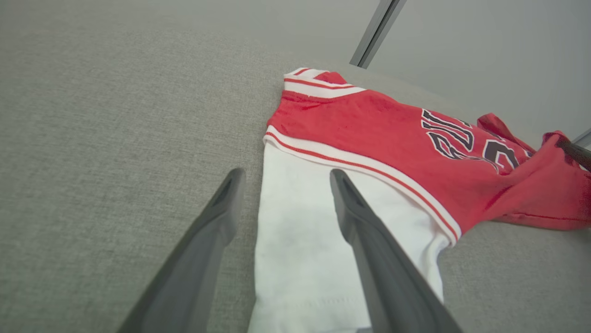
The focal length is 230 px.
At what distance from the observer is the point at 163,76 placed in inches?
7.93

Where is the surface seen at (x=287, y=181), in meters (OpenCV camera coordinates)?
(-0.005, 0.015, 0.153)

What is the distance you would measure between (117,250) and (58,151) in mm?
76

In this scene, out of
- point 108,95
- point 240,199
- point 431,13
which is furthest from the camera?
point 431,13

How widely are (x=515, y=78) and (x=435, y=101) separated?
2.230 feet

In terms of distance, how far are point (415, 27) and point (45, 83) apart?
789 mm

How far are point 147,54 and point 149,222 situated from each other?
0.18 metres

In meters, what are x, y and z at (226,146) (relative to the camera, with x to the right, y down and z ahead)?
(-0.050, -0.009, 0.168)

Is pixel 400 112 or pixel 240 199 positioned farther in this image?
pixel 400 112

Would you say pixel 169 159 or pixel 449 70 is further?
pixel 449 70

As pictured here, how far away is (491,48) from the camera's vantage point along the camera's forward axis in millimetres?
680

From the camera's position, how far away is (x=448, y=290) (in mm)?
151

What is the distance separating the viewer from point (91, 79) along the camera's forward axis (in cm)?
17.5

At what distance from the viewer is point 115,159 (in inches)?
5.37

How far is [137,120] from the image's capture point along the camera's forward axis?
0.16 metres

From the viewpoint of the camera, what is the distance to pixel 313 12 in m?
0.60

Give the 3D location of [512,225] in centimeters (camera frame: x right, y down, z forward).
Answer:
(21.4, 6.6, 21.3)

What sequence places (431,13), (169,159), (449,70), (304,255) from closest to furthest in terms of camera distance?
(304,255), (169,159), (431,13), (449,70)

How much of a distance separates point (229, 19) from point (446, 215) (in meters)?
0.68

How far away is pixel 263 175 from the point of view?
0.15 metres

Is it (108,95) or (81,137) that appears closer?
(81,137)

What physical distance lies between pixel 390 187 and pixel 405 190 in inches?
0.40

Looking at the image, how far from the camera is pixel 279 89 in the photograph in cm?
24.5
